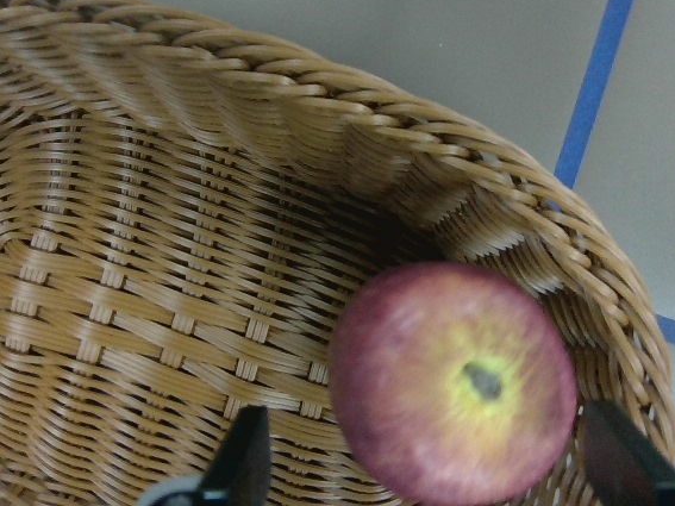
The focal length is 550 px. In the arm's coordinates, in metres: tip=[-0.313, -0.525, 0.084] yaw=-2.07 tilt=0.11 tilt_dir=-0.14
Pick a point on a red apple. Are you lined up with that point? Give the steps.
Red apple: at (454, 381)
Spot straight below the gripper: (424, 417)
Offset right in the image: about 0.009 m
Offset up in the image: about 0.011 m
Image right, in the arm's axes = (cos(yaw), sin(yaw)) = (cos(-2.07), sin(-2.07)) = (-0.479, -0.878)
Image up, in the arm's axes = (-sin(yaw), cos(yaw)) = (0.878, -0.479)
Move = offset right * image right + offset up * image up = 0.009 * (-0.479, -0.878) + 0.011 * (0.878, -0.479) = (0.005, -0.013) m
New position = tip + move = (-0.313, -0.525) + (0.005, -0.013) = (-0.308, -0.538) m
Length of the move = sqrt(0.005^2 + (-0.013)^2) = 0.014 m
Lined up (within 0.02 m)? 0.014 < 0.02, so yes
